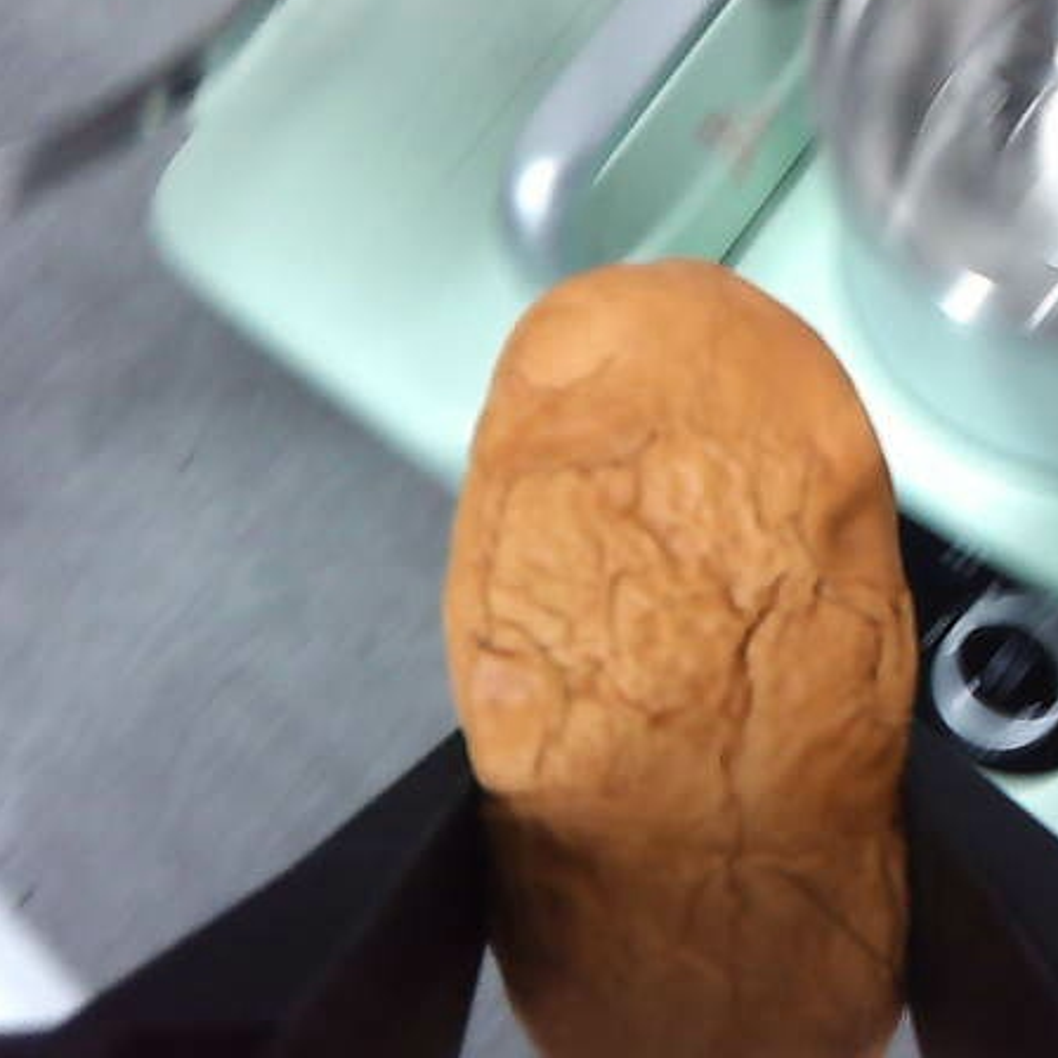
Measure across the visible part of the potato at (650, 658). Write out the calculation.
True span ≈ 4.7 cm
Opposite edges: (447, 658), (915, 658)
Span in the image = 915 − 447 = 468 px
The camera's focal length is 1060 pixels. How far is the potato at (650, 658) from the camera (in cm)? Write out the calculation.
Depth = focal length × true span ÷ span in the image = 1060 × 4.7 ÷ 468 = 10.6 cm
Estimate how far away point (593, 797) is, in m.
0.099
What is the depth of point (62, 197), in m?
0.469
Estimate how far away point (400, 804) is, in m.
0.097
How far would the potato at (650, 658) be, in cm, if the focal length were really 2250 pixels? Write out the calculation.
Depth = focal length × true span ÷ span in the image = 2250 × 4.7 ÷ 468 = 22.6 cm
